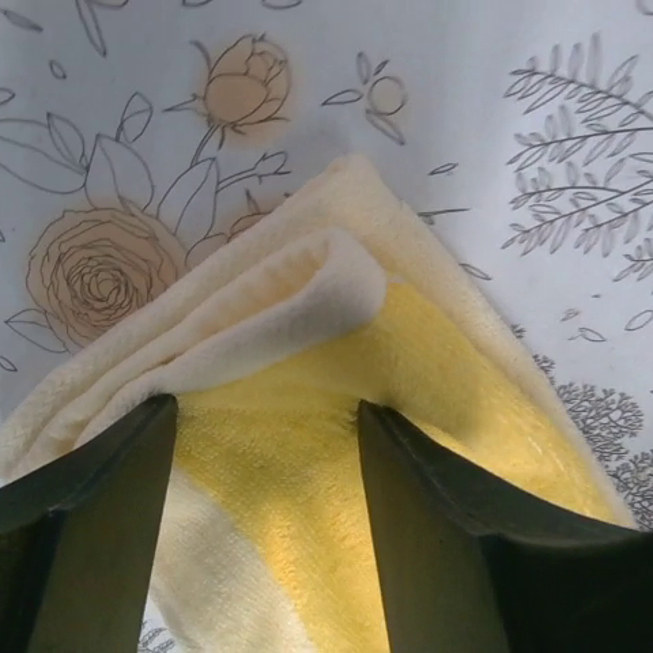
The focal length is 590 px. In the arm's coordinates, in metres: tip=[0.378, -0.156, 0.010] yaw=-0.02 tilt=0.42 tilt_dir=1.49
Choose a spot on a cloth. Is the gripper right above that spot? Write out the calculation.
Cloth: pixel (308, 325)
Going straight down, the gripper lands at: (265, 409)
Gap right in the picture ≈ 0.008 m
Gap up in the picture ≈ 0.029 m
Picture right, in the arm's axes = (cos(yaw), sin(yaw)) = (cos(-0.02), sin(-0.02)) = (1.000, -0.020)
Picture up, in the arm's axes = (-sin(yaw), cos(yaw)) = (0.020, 1.000)
Move = gap right × picture right + gap up × picture up = 0.008 × (1.000, -0.020) + 0.029 × (0.020, 1.000) = (0.009, 0.029) m
New position = tip + move = (0.378, -0.156) + (0.009, 0.029) = (0.387, -0.127) m
Distance to move = √(0.009² + 0.029²) = 0.030 m
Lined up (within 0.02 m)? 0.030 ≥ 0.02, so no
